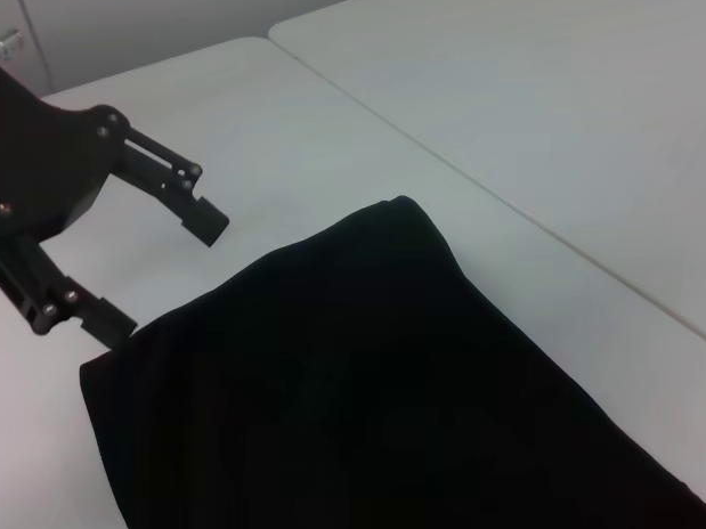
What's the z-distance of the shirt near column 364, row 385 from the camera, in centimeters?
roughly 36.5 centimeters
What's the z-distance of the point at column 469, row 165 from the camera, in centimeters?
roughly 52.3 centimeters
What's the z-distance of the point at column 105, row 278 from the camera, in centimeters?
roughly 45.2 centimeters
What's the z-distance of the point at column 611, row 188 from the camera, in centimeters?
roughly 48.8 centimeters
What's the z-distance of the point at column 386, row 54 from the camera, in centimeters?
roughly 67.5 centimeters
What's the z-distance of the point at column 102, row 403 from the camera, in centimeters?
roughly 37.0 centimeters
